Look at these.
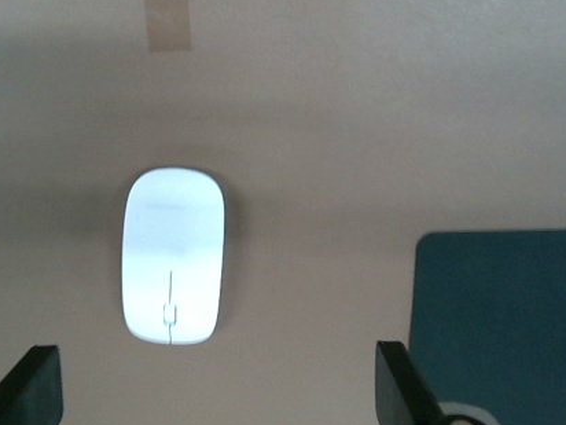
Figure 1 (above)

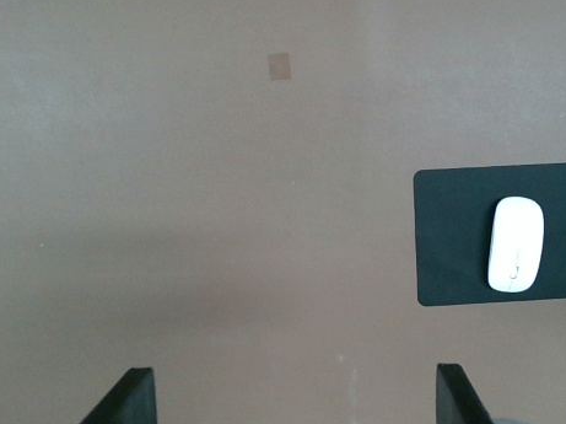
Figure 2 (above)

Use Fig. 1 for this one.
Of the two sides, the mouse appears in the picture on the left.
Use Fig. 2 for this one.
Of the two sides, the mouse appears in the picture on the right.
